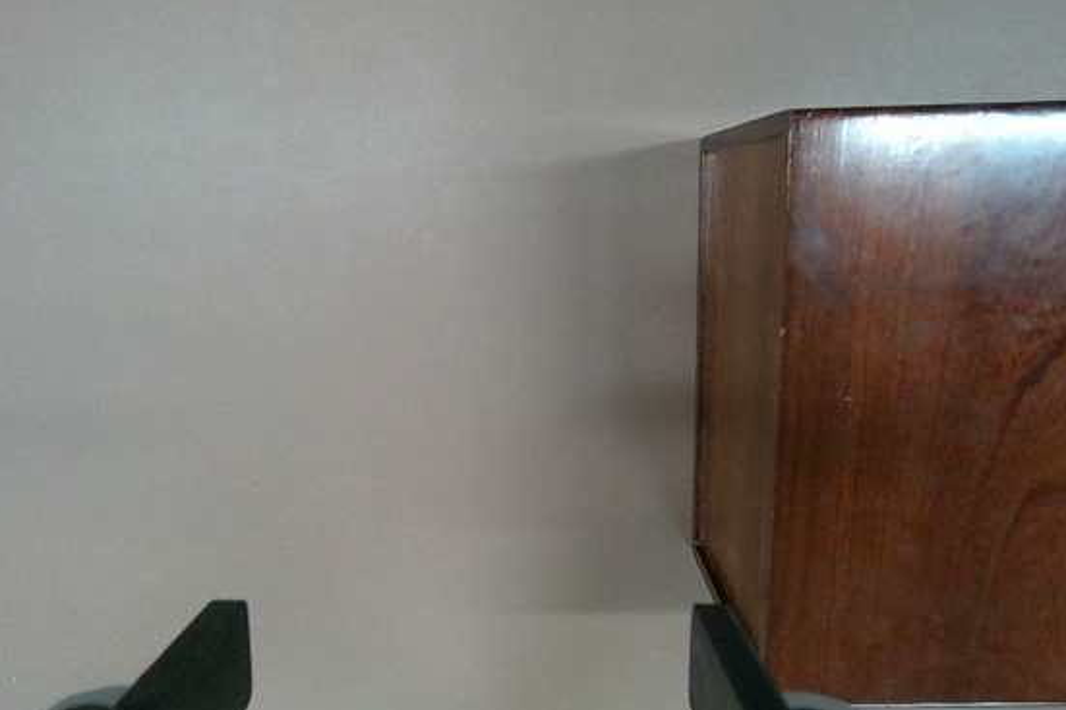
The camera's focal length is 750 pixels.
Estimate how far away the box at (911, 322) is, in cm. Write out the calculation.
Real span ~ 33.6 cm
Endpoints: (911, 109), (911, 699)
Apparent span = 699 - 109 = 590 px
Distance from the camera = focal length * real span / apparent span = 750 * 33.6 / 590 = 42.7 cm
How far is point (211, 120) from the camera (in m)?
0.59
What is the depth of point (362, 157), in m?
0.59
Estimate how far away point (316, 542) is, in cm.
66.2
